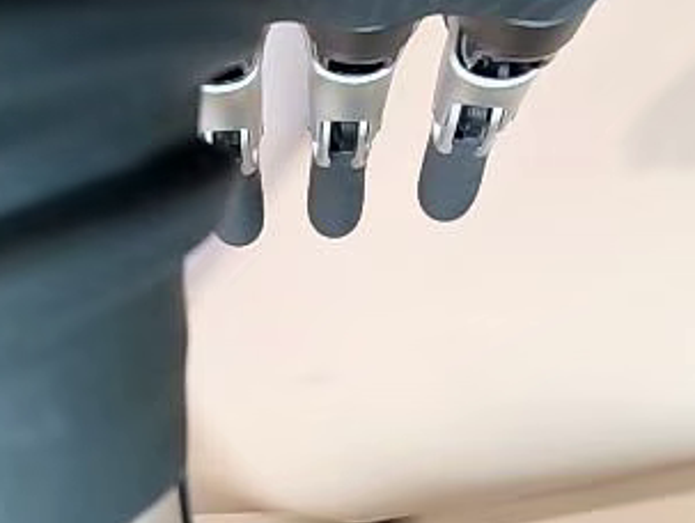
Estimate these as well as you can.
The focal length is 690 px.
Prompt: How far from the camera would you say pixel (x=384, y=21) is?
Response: The camera is 95 millimeters from pixel (x=384, y=21).

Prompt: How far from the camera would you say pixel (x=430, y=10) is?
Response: The camera is 95 millimeters from pixel (x=430, y=10).

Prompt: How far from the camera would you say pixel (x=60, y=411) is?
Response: The camera is 58 millimeters from pixel (x=60, y=411).

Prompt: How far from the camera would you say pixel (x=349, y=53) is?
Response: The camera is 149 millimeters from pixel (x=349, y=53).

